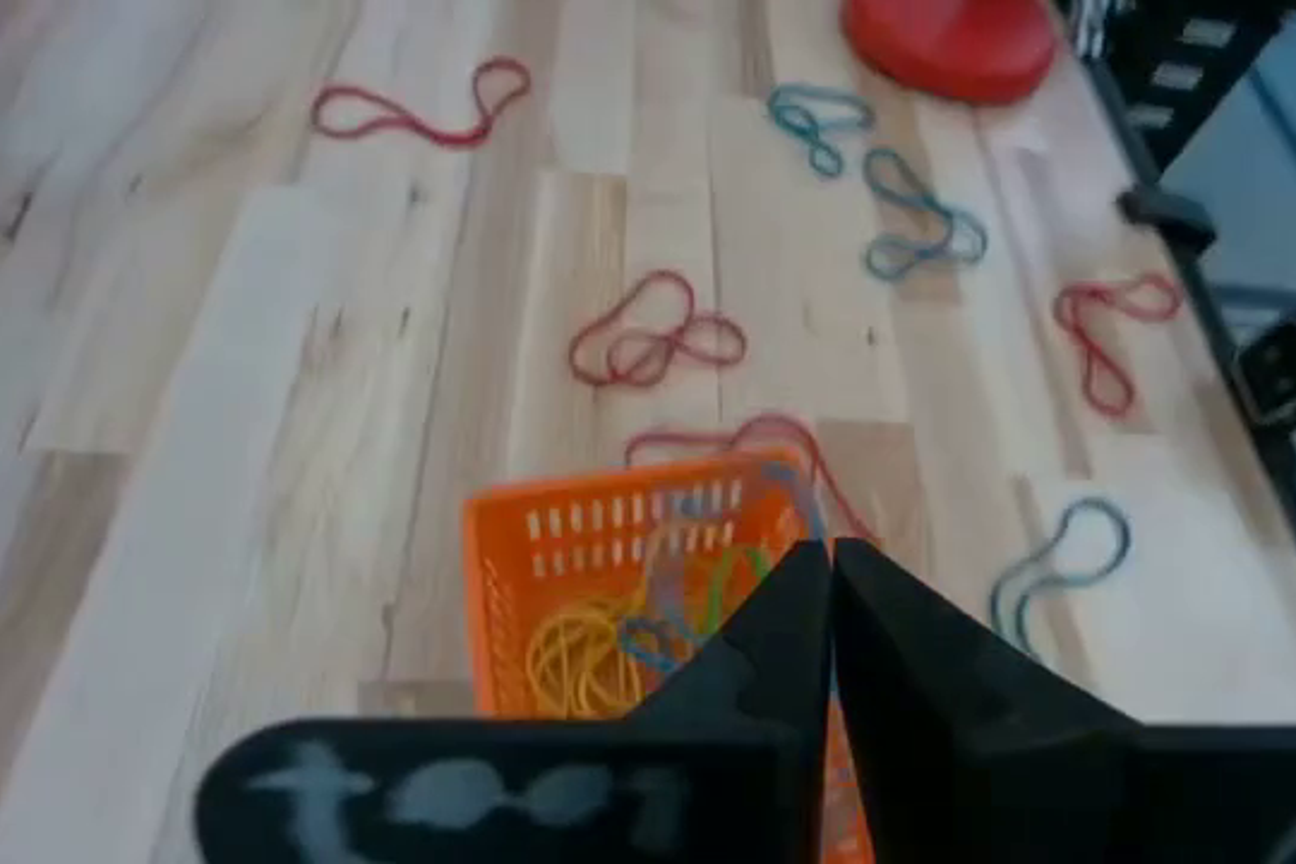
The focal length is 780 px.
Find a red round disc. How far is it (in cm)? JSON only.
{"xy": [946, 37], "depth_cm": 50.1}
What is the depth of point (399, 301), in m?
0.34
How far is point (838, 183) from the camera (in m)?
0.44
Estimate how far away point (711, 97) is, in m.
0.46
